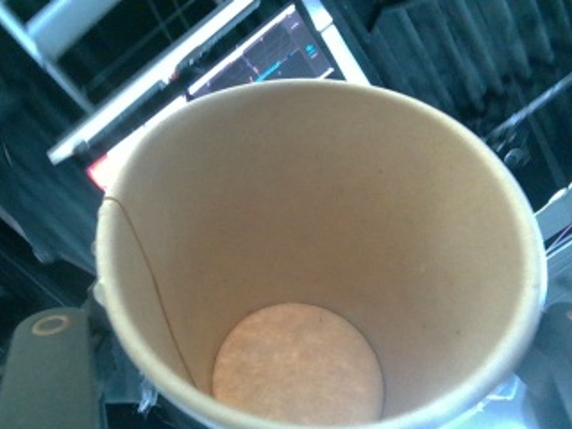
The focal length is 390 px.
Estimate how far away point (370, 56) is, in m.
2.015
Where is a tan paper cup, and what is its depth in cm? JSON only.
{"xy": [310, 195], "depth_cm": 12.7}
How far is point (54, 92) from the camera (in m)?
1.864
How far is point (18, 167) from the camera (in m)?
2.003
